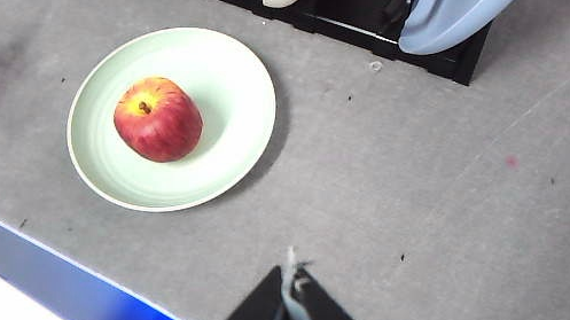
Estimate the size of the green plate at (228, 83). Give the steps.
Real size ≈ 19.5 cm
Edge pixels: (68, 119), (273, 119)
Size in the image = 273 - 68 = 205 px
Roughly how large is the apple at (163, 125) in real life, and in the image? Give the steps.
Real size ≈ 7.5 cm
Edge pixels: (127, 90), (189, 151)
Size in the image = sqrt((189 - 127)^2 + (151 - 90)^2) = 87 px
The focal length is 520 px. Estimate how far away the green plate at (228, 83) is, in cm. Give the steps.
Distance from the camera = focal length * real size / size in the image = 520 * 19.5 / 205 = 49.5 cm
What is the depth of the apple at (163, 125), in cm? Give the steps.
Distance from the camera = focal length * real size / size in the image = 520 * 7.5 / 87 = 44.8 cm
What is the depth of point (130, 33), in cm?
56.2
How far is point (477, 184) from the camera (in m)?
0.459
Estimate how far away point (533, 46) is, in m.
0.510
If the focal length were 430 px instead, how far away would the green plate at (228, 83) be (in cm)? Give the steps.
Distance from the camera = focal length * real size / size in the image = 430 * 19.5 / 205 = 40.9 cm
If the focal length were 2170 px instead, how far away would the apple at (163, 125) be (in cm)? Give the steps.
Distance from the camera = focal length * real size / size in the image = 2170 * 7.5 / 87 = 187.1 cm
